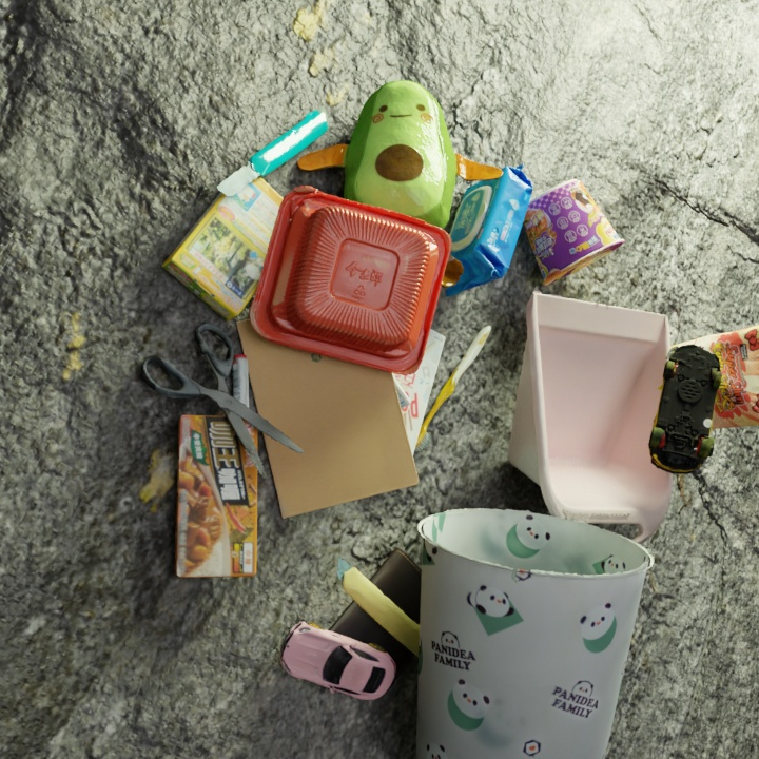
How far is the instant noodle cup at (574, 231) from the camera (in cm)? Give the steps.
Edges: (543, 282), (622, 238)
True span across the line of sight ≈ 11.2 cm
Apparent span = √((622 - 543)² + (282 - 238)²) = 90 px
Focal length ≈ 970 px
Distance from the camera = focal length · true span / apparent span = 970 · 11.2 / 90 = 120.7 cm
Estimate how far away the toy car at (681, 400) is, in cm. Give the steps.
Edges: (701, 346), (674, 473)
True span across the line of sight ≈ 15.3 cm
Apparent span = √((701 - 674)² + (473 - 346)²) = 130 px
Distance from the camera = focal length · true span / apparent span = 970 · 15.3 / 130 = 114.2 cm
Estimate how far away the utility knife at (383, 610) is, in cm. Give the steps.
Edges: (401, 551), (401, 644)
True span across the line of sight ≈ 9.6 cm
Apparent span = 644 - 551 = 93 px
Distance from the camera = focal length · true span / apparent span = 970 · 9.6 / 93 = 100.1 cm
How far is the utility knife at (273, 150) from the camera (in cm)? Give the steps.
Edges: (223, 193), (326, 116)
True span across the line of sight ≈ 13.6 cm
Apparent span = √((326 - 223)² + (193 - 116)²) = 129 px
Distance from the camera = focal length · true span / apparent span = 970 · 13.6 / 129 = 102.3 cm
